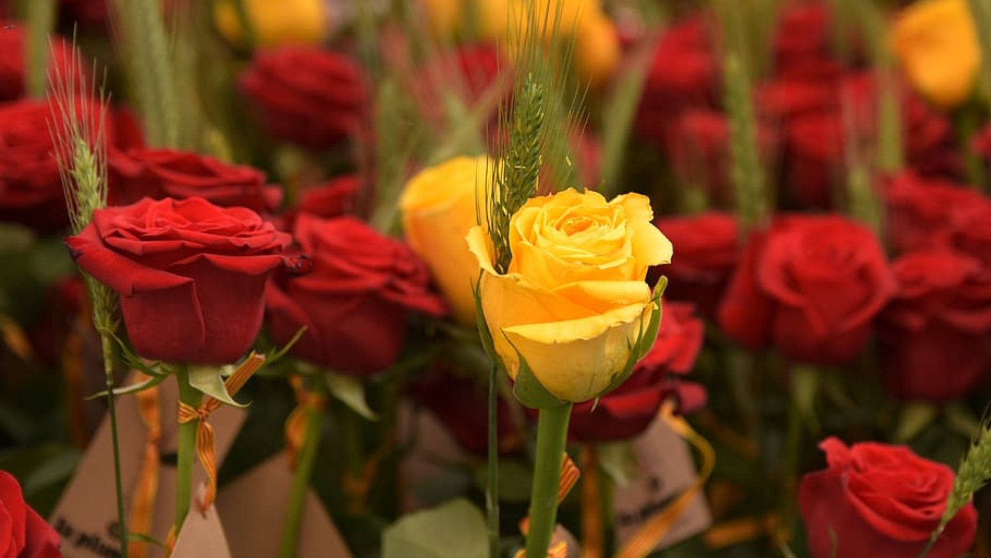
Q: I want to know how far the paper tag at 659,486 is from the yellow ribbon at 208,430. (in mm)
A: About 166 mm, straight-line.
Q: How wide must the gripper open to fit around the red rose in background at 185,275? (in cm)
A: roughly 5.3 cm
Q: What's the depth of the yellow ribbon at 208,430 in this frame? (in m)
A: Estimated at 0.489 m.
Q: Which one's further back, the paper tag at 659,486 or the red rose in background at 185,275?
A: Looks like the paper tag.
